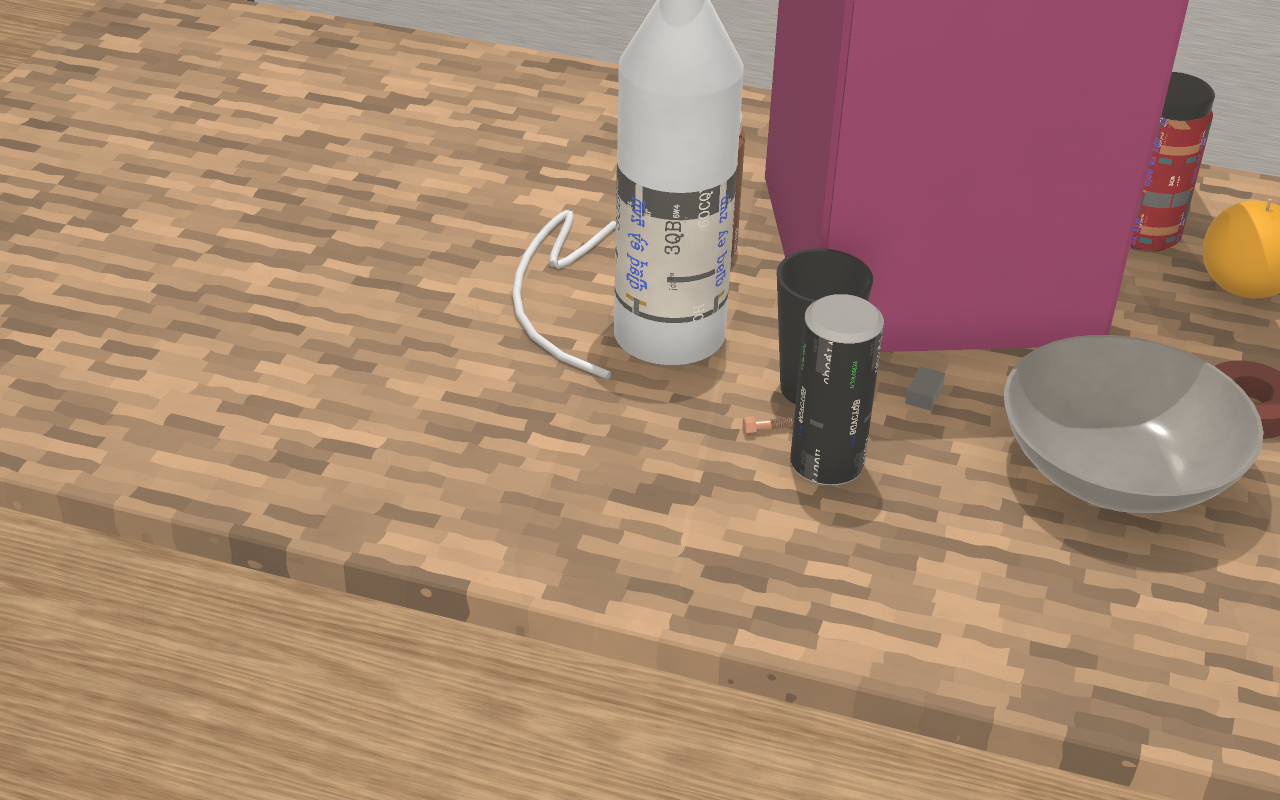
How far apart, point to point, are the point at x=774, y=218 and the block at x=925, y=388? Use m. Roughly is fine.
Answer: 0.3
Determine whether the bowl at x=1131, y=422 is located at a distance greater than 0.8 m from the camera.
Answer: yes
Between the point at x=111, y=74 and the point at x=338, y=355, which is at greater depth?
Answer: point at x=111, y=74
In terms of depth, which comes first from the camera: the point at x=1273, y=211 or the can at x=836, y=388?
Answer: can at x=836, y=388
